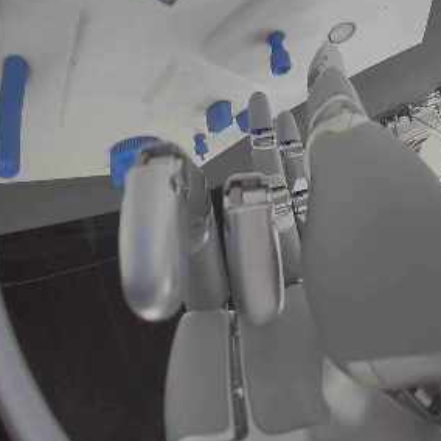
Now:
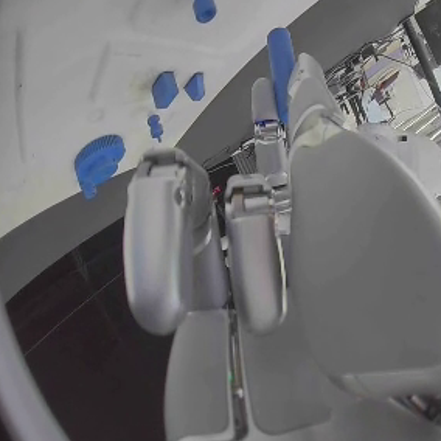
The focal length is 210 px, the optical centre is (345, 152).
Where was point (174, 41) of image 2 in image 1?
[241, 78]
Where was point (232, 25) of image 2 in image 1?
[294, 76]
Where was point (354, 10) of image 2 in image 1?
[400, 76]
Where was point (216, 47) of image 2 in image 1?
[275, 91]
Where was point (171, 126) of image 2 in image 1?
[213, 145]
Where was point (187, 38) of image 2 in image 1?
[252, 78]
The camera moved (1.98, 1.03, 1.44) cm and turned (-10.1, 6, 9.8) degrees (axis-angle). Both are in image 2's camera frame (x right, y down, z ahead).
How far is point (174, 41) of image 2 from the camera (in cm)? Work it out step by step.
Same point in image 1: (241, 78)
Lens distortion: too large to triangulate
Estimated depth ≈ 11.4 cm
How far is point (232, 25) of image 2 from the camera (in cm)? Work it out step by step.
Same point in image 1: (294, 76)
Lens distortion: too large to triangulate
Estimated depth ≈ 15.0 cm
